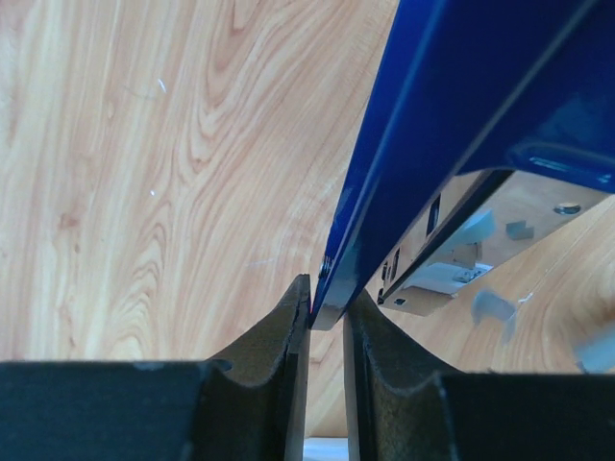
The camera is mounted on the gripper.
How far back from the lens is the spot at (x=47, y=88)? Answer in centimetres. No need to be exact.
28
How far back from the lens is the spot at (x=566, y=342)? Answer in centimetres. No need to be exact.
16
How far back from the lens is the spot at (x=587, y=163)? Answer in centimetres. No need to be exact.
6
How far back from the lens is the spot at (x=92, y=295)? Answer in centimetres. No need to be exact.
33
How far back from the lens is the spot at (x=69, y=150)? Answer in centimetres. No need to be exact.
29
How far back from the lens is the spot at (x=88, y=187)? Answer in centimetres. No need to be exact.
29
